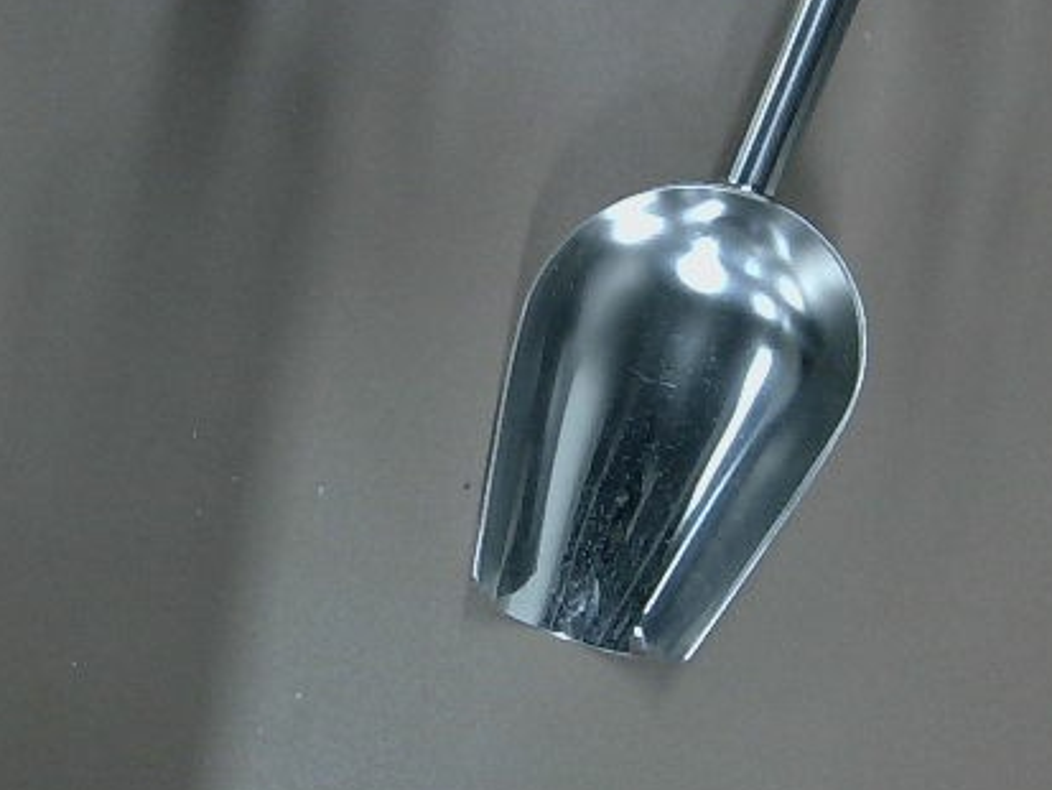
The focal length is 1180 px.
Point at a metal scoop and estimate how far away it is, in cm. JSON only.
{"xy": [686, 360], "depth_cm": 34.8}
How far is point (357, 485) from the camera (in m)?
0.370
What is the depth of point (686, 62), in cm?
37.6
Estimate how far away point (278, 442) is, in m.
0.370
